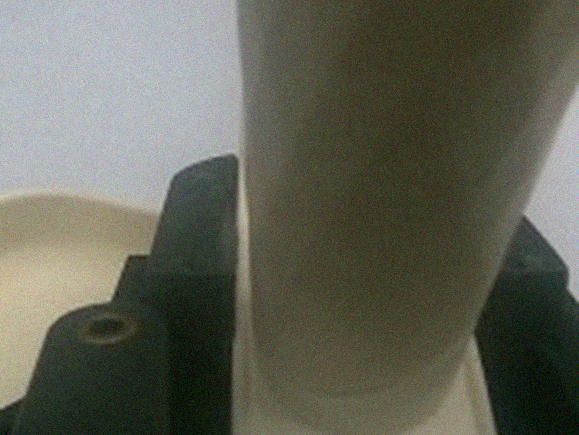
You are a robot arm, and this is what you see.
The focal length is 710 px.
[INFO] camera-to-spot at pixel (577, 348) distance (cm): 7.2
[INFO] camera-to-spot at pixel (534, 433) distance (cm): 8.6
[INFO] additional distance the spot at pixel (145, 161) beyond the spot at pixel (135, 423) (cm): 16.9
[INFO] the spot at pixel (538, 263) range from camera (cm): 8.4
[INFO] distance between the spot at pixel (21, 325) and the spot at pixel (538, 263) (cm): 13.6
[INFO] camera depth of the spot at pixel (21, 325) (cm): 17.7
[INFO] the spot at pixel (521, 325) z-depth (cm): 8.4
